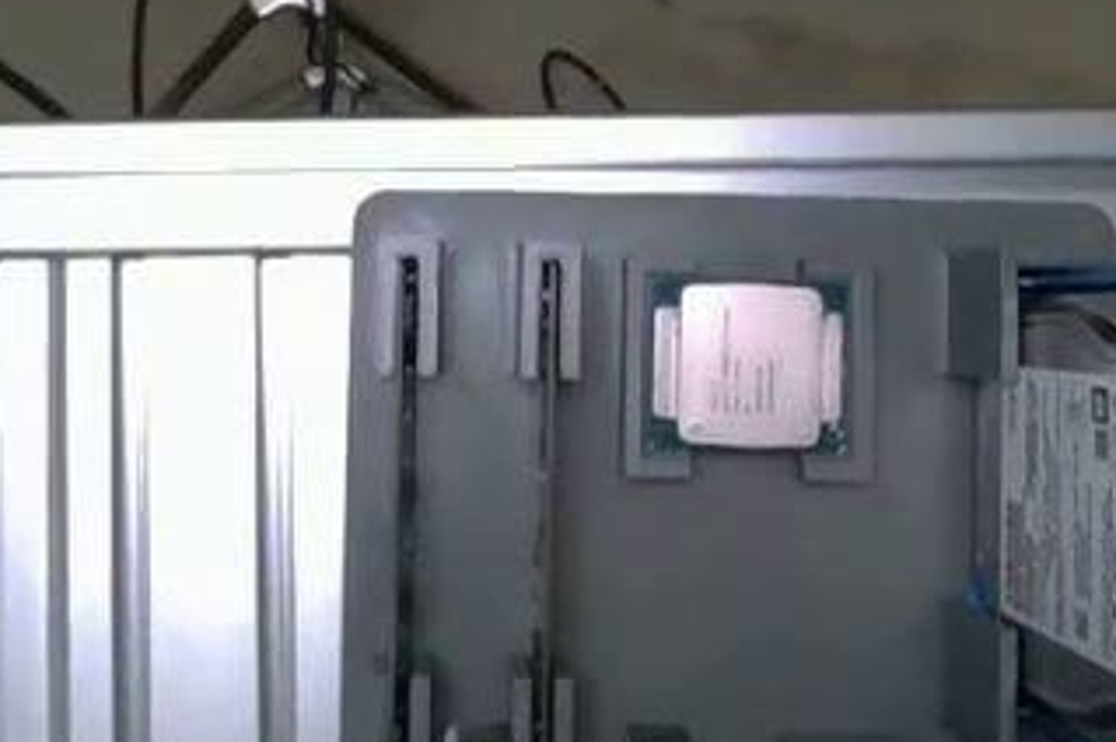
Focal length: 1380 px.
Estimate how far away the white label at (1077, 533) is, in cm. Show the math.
Real size: about 6.1 cm
Endpoints: (1077, 376), (1077, 652)
Apparent size = 652 - 376 = 276 px
Distance from the camera = focal length * real size / apparent size = 1380 * 6.1 / 276 = 30.5 cm
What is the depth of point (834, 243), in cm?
37.3
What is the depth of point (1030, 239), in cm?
37.1
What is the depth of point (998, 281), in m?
0.34
